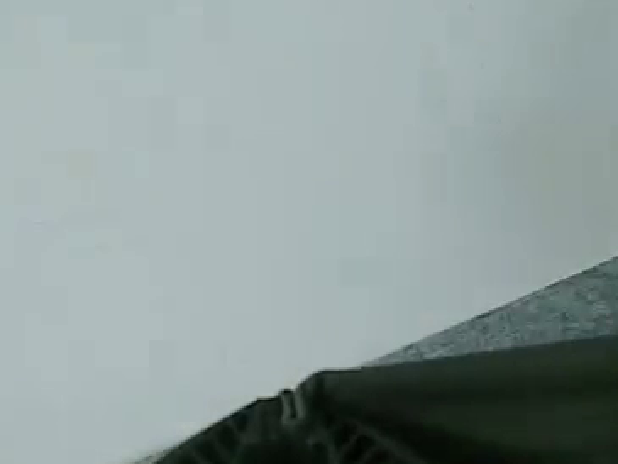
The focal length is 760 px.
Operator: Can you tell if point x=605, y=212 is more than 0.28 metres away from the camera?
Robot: yes
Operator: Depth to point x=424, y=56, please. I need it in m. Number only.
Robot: 0.39
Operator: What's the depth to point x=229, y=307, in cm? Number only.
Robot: 47
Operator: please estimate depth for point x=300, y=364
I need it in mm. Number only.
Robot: 500
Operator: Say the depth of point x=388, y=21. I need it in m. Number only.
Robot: 0.38
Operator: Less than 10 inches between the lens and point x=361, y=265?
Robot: no
